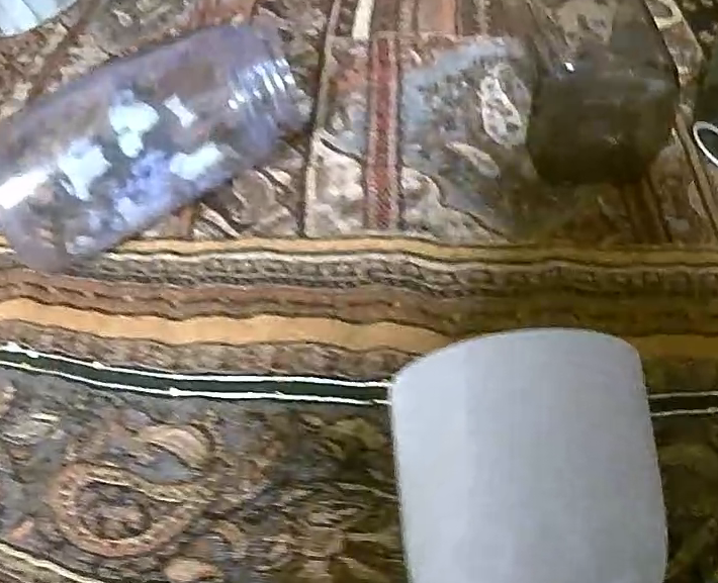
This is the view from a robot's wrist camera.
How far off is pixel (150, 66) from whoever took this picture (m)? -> about 0.219 metres
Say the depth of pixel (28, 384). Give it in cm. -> about 22.4 centimetres
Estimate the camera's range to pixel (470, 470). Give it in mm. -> about 123 millimetres
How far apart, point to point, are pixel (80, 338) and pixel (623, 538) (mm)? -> about 208 millimetres
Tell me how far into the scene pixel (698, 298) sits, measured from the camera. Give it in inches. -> about 8.1 inches
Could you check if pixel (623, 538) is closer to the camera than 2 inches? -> no
